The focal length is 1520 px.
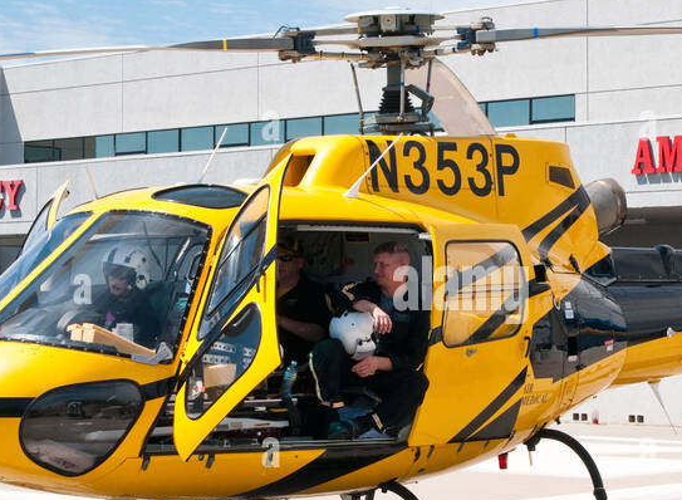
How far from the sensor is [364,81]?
39213 millimetres

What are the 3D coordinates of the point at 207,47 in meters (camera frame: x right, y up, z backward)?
(-0.82, 1.26, -9.66)

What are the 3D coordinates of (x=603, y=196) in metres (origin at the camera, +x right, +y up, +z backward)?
(2.00, 0.41, -11.55)

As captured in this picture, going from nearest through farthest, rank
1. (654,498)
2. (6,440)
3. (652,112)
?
1. (6,440)
2. (654,498)
3. (652,112)

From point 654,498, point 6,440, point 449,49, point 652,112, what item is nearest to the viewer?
point 6,440

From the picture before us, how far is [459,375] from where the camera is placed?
31.2ft

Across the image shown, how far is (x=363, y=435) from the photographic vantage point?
30.3ft

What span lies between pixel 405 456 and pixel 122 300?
6.71 ft

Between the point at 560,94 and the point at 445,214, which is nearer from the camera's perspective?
the point at 445,214

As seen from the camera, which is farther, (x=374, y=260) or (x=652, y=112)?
(x=652, y=112)

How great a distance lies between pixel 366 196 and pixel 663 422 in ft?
62.0

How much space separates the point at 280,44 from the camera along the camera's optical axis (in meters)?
9.85

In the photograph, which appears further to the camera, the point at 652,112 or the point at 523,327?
the point at 652,112

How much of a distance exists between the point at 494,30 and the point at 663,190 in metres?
20.8

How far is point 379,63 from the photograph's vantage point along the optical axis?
10.3 meters

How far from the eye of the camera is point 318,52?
32.5ft

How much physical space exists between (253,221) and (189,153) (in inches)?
1106

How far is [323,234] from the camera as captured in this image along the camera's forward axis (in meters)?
10.2

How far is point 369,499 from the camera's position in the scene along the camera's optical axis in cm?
1052

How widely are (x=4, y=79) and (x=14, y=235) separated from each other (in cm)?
728

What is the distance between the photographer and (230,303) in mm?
8676

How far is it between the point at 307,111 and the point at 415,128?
2984 centimetres

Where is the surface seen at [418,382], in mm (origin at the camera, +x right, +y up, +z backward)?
(478, -814, -9318)
